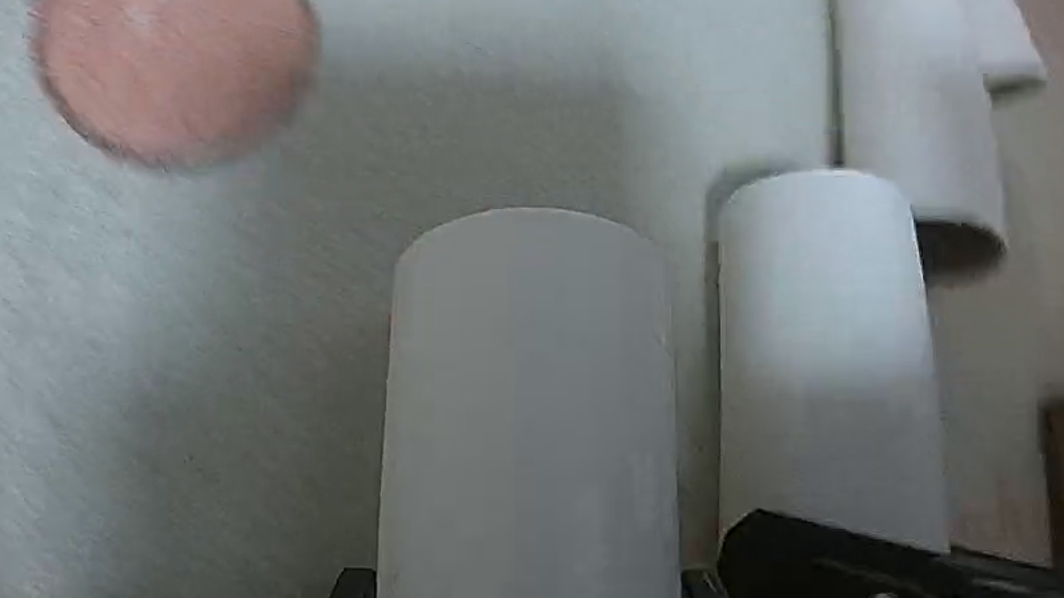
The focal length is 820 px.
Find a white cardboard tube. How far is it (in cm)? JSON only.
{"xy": [530, 556], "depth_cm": 9.8}
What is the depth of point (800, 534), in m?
0.122
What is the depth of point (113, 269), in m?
0.117
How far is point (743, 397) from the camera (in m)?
0.159
